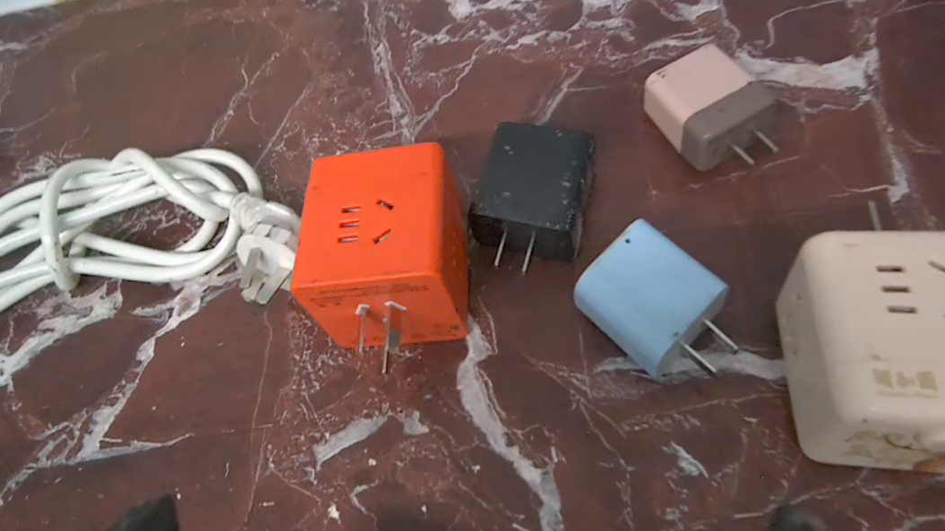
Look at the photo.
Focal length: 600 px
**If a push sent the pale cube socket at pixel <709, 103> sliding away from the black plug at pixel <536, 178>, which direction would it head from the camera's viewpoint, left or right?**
Right

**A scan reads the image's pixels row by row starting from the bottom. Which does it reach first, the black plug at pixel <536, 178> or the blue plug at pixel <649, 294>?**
The blue plug

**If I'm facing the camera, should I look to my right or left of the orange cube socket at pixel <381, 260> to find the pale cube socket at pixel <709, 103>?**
Left

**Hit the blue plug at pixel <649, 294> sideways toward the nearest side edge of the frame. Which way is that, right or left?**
Right

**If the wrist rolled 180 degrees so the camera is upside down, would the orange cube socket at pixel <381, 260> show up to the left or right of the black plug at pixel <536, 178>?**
Right

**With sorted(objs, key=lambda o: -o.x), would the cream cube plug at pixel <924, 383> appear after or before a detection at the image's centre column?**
Before

